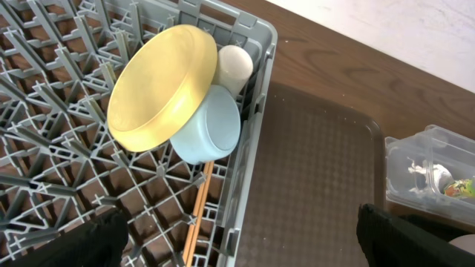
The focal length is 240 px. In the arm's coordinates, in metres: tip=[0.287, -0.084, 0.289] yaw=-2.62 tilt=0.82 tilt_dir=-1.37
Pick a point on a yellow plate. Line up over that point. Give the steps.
Yellow plate: pixel (164, 81)
Where the gripper would land: (174, 213)
Error right in the image ~ -0.035 m
Error up in the image ~ 0.142 m
Image right, in the arm's axes = (cos(yaw), sin(yaw)) = (cos(-2.62), sin(-2.62)) = (-0.867, -0.498)
Image up, in the arm's axes = (-sin(yaw), cos(yaw)) = (0.498, -0.867)
Move = error right * image right + error up * image up = -0.035 * (-0.867, -0.498) + 0.142 * (0.498, -0.867) = (0.101, -0.106) m
New position = tip + move = (0.287, -0.084) + (0.101, -0.106) = (0.388, -0.190) m
Distance to move = sqrt(0.101**2 + (-0.106)**2) = 0.146 m
Lined up before the move (within 0.02 m)? 0.146 >= 0.02, so no
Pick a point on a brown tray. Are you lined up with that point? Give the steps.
Brown tray: pixel (319, 170)
Where the gripper would land: (174, 213)
Error right in the image ~ 0.260 m
Error up in the image ~ 0.080 m
Image right, in the arm's axes = (cos(yaw), sin(yaw)) = (cos(-2.62), sin(-2.62)) = (-0.867, -0.498)
Image up, in the arm's axes = (-sin(yaw), cos(yaw)) = (0.498, -0.867)
Move = error right * image right + error up * image up = 0.260 * (-0.867, -0.498) + 0.080 * (0.498, -0.867) = (-0.186, -0.199) m
New position = tip + move = (0.287, -0.084) + (-0.186, -0.199) = (0.101, -0.283) m
Distance to move = sqrt((-0.186)**2 + (-0.199)**2) = 0.272 m
Lined up (within 0.02 m)? 0.272 >= 0.02, so no
